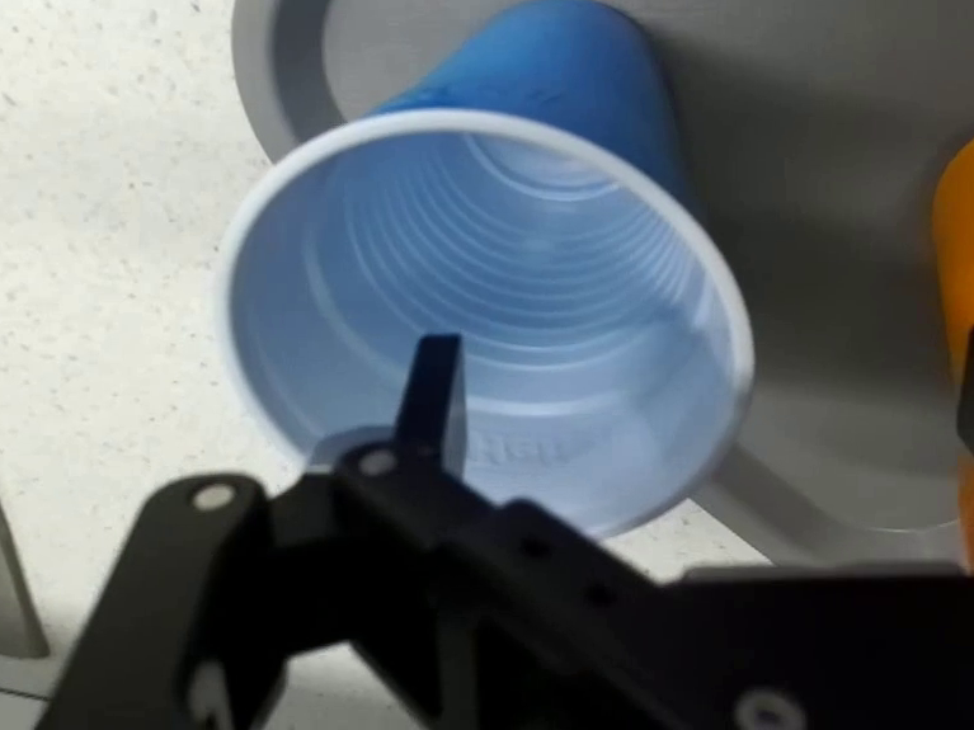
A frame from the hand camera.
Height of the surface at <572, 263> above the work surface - 4.4 cm.
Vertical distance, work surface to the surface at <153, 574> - 18.8 cm.
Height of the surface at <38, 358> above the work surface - 0.0 cm.
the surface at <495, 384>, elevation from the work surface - 8.5 cm.
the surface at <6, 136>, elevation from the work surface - 0.0 cm.
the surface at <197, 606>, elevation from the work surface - 19.2 cm.
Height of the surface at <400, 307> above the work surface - 7.9 cm.
